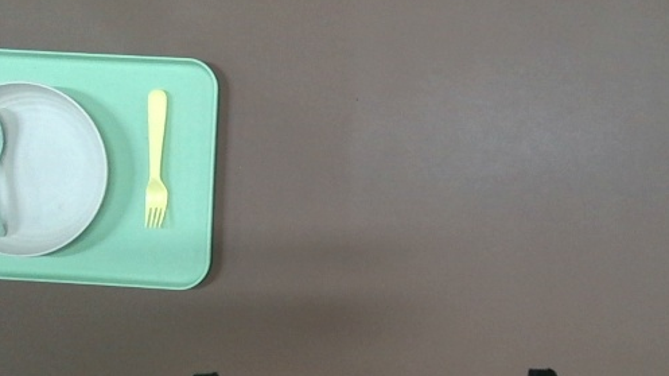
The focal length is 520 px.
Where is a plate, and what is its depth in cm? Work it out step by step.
Pixel: (51, 170)
Edge pixels: (41, 85), (41, 254)
Size in the image = 254 - 85 = 169 px
Real size ≈ 19.5 cm
Distance from the camera = focal length * real size / size in the image = 520 * 19.5 / 169 = 60.0 cm
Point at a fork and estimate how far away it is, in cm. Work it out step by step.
Pixel: (156, 190)
Edge pixels: (156, 89), (156, 227)
Size in the image = 227 - 89 = 138 px
Real size ≈ 15.9 cm
Distance from the camera = focal length * real size / size in the image = 520 * 15.9 / 138 = 59.9 cm
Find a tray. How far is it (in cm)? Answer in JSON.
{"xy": [117, 254], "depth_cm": 60.4}
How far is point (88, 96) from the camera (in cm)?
60.1
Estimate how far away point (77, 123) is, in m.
0.600
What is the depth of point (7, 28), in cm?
60.5
